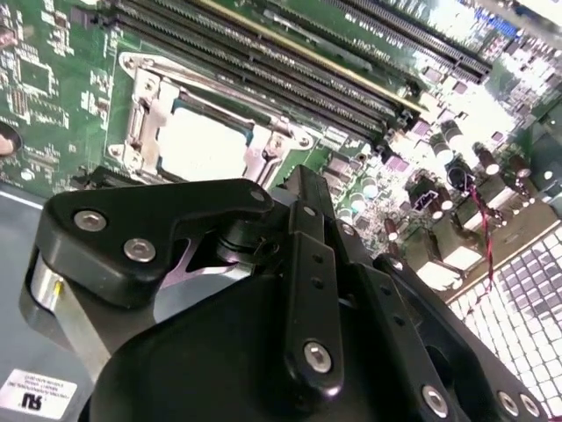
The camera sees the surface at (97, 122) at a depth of 19.2 cm.
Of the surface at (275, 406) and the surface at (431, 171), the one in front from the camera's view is the surface at (275, 406).
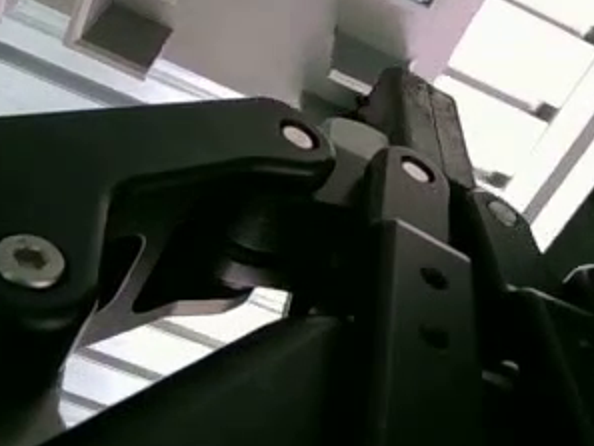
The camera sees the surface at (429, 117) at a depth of 15.5 cm.
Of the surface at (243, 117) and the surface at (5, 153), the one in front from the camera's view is the surface at (5, 153).
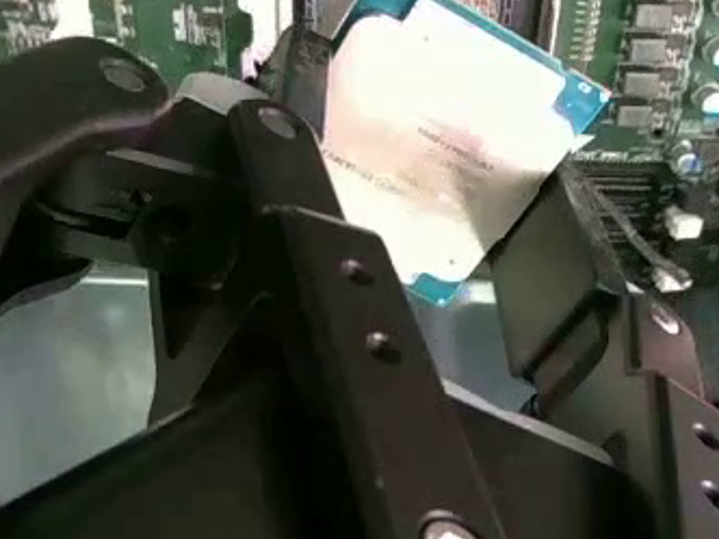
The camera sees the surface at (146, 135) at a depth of 10.6 cm.
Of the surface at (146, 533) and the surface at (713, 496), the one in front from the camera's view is the surface at (146, 533).
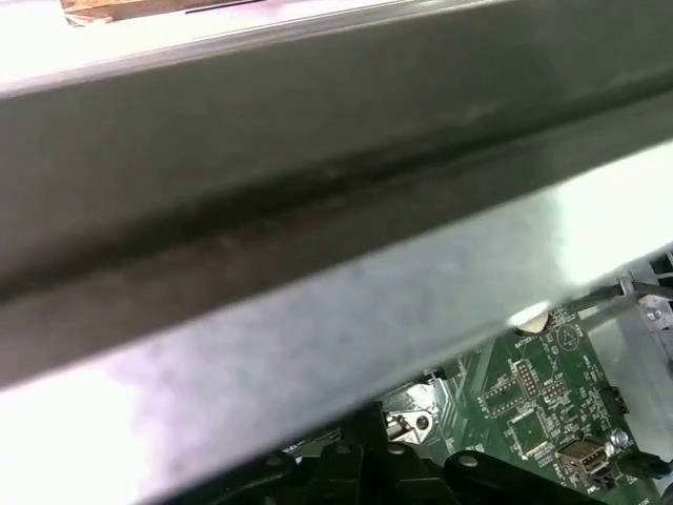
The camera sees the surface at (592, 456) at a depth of 17.5 cm.
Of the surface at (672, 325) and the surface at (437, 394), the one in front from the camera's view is the surface at (437, 394).
